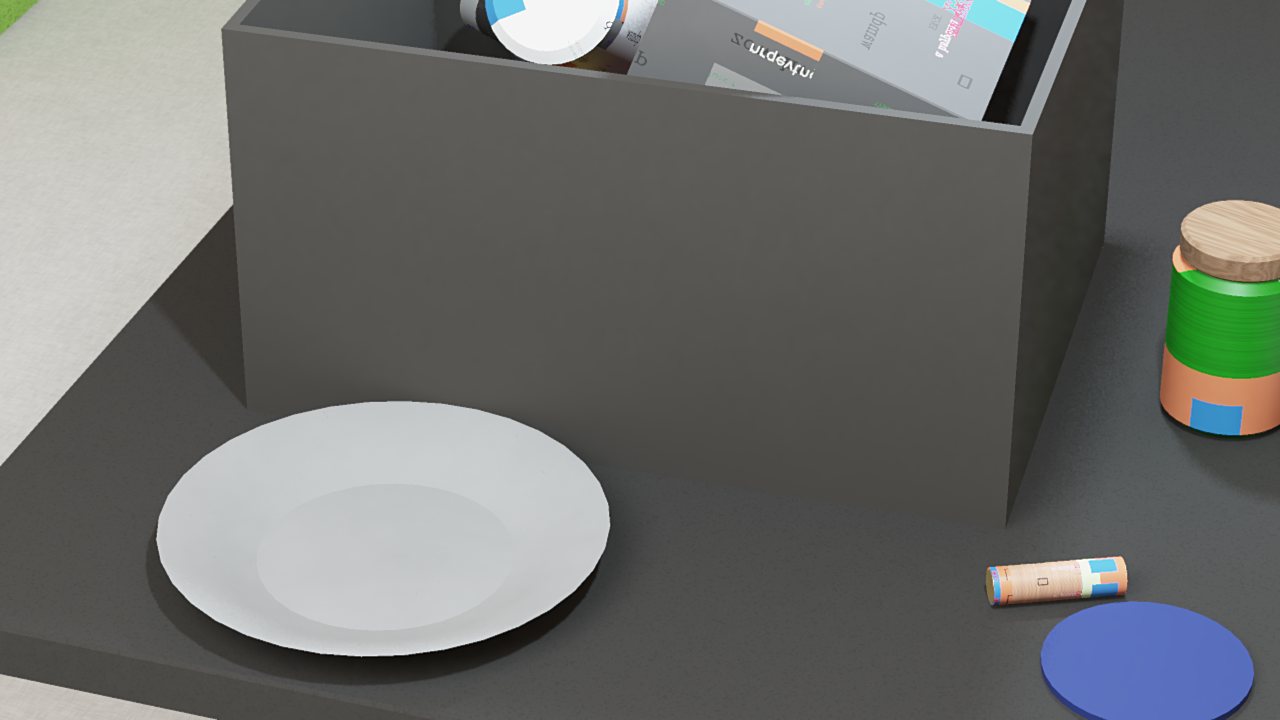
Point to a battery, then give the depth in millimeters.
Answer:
(1056, 581), 1636 millimeters

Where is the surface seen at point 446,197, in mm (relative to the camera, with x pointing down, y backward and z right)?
(-80, -1690, -95)

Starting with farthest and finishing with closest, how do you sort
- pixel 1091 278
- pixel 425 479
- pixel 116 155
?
pixel 116 155 > pixel 1091 278 > pixel 425 479

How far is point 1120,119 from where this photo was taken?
6.798ft

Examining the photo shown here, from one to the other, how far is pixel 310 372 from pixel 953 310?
0.344 m

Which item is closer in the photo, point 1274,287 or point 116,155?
point 1274,287

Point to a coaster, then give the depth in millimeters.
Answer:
(1146,664), 1597 millimeters

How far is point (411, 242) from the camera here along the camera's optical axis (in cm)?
171.0

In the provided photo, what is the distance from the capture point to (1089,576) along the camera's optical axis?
163.8 centimetres

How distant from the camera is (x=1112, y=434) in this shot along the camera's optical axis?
1773 millimetres

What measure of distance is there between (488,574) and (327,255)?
19.0 cm

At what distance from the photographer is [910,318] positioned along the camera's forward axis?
1.652m

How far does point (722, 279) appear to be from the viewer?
1670 millimetres

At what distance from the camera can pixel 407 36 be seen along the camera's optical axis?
1938 mm

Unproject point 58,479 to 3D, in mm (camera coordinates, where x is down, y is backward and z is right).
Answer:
(60, -1736, -293)

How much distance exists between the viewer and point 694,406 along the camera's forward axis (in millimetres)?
1713

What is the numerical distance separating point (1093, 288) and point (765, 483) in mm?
276

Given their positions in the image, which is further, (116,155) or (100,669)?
(116,155)

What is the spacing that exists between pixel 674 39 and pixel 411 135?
0.141 meters
